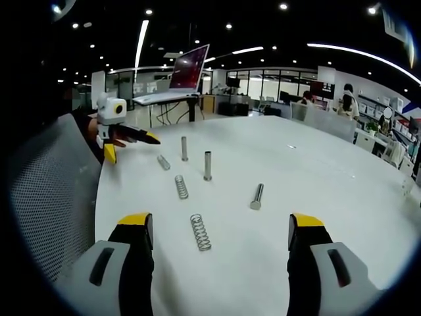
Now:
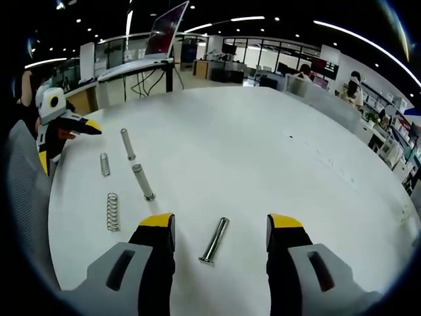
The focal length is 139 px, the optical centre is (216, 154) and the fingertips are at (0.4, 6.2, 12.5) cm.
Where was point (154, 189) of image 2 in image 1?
[209, 175]
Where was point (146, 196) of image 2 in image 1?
[205, 177]
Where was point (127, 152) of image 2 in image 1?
[182, 154]
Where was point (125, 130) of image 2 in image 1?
[184, 138]
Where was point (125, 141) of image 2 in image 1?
[183, 146]
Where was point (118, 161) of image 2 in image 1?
[173, 161]
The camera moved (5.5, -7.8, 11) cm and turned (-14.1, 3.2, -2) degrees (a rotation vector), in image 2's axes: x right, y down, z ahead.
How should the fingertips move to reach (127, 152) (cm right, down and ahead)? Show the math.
Match in image 1: (182, 154)
Lens distortion: too large to triangulate
Depth ≈ 20.5 cm
Right of the camera ≈ -15.3 cm
Down from the camera ≈ -0.3 cm
Offset = (right, down, depth) - fingertips = (-15.3, -0.3, 20.5) - (0.4, 6.2, 12.5) = (-15.7, -6.5, 8.0) cm
Between the fingers? no
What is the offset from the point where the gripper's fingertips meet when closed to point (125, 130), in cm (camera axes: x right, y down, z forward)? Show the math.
Match in image 1: (184, 138)
Lens distortion: too large to triangulate
Depth ≈ 18.2 cm
Right of the camera ≈ -14.2 cm
Down from the camera ≈ -3.7 cm
Offset = (right, down, depth) - fingertips = (-14.2, -3.7, 18.2) - (0.4, 6.2, 12.5) = (-14.6, -9.9, 5.7) cm
Between the fingers? no
